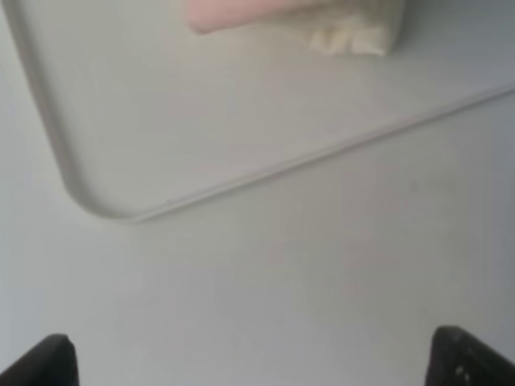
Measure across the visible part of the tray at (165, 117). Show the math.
Actual size ≈ 25.9 cm
Edges: (39, 110), (458, 110)
Apparent size = 458 − 39 = 419 px
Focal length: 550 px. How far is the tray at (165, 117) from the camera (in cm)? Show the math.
Distance = focal length × actual size ÷ apparent size = 550 × 25.9 ÷ 419 = 34.0 cm
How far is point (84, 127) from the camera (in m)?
0.325
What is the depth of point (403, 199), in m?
0.337
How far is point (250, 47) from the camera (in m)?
0.347
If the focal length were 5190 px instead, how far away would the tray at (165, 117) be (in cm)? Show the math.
Distance = focal length × actual size ÷ apparent size = 5190 × 25.9 ÷ 419 = 320.8 cm
